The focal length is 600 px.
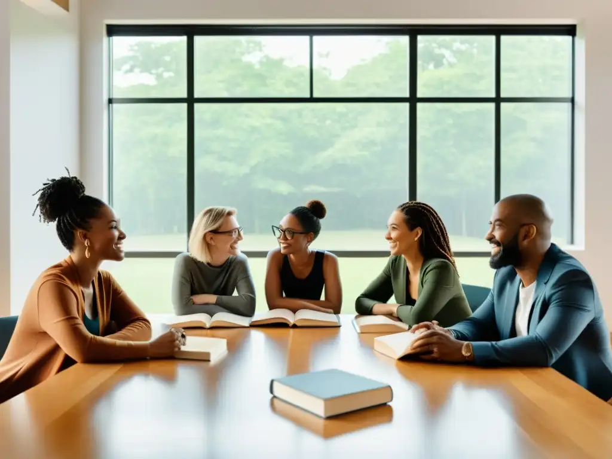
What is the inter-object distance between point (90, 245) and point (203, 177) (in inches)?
147

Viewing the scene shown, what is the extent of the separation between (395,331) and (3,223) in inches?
127

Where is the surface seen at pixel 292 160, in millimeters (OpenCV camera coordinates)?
(-136, -696, 6051)

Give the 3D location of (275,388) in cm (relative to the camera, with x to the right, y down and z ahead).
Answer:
(-8, 44, 165)

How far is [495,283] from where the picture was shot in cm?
253

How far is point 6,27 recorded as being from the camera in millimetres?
4398

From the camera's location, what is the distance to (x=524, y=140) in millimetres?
6004

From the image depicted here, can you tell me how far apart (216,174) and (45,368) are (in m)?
4.00

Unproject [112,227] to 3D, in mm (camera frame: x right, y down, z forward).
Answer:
(-783, -8, 2422)

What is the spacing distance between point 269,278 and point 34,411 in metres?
1.86

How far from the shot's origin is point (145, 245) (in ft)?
19.8

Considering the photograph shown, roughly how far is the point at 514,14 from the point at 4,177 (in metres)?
4.66

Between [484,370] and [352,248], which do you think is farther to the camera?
[352,248]

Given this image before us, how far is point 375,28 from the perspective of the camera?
19.2 ft

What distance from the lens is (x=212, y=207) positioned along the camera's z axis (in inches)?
134

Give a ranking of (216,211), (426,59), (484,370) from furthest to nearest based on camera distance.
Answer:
(426,59) > (216,211) > (484,370)

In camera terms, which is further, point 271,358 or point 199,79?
point 199,79

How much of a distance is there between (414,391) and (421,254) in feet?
4.55

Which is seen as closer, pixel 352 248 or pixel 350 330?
pixel 350 330

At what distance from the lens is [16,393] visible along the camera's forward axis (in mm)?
2168

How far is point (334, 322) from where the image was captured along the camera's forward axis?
2.77 metres

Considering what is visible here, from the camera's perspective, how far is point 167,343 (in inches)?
82.7

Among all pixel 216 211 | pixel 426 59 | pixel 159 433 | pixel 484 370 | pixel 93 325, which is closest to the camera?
pixel 159 433
